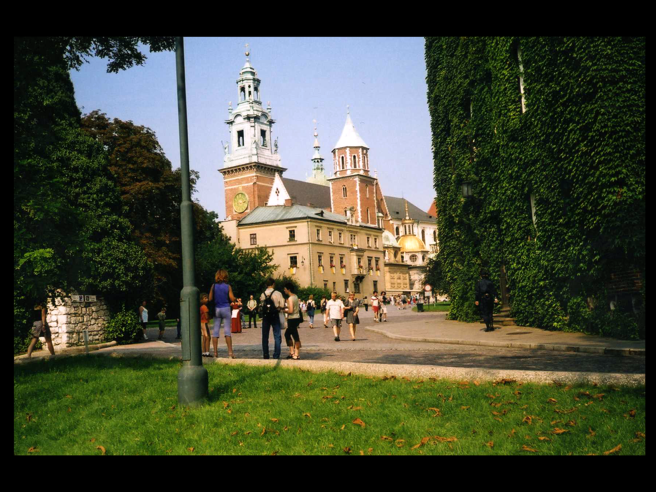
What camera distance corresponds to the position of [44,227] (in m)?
16.1

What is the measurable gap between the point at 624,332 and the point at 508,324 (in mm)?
7569

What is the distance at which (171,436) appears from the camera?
6.83m

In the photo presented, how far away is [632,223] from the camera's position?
14498 millimetres

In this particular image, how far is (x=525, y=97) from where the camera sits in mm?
19000

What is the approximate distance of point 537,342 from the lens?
50.1ft

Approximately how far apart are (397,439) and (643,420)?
2469 mm

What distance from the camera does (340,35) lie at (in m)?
5.91

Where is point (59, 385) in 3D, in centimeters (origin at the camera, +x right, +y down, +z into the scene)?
(-422, 220, 1000)

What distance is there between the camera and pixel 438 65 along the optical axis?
2847cm

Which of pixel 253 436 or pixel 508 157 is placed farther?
pixel 508 157

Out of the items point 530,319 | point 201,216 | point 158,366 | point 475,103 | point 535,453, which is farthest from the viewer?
point 201,216

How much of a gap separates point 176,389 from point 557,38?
13221mm

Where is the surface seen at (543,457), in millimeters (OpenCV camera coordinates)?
(1829, 1790, 5382)

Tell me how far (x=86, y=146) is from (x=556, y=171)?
1875 centimetres

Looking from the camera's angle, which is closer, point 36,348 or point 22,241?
point 22,241

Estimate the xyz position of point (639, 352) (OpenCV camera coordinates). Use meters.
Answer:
(5.87, 2.02, 11.98)

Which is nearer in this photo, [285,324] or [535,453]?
[535,453]

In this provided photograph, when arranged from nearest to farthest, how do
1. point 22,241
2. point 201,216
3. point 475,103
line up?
point 22,241 < point 475,103 < point 201,216

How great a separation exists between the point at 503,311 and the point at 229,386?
56.7 ft

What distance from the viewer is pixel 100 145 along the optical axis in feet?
88.8

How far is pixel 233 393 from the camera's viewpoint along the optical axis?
8.90 metres

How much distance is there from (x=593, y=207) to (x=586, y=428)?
34.2ft
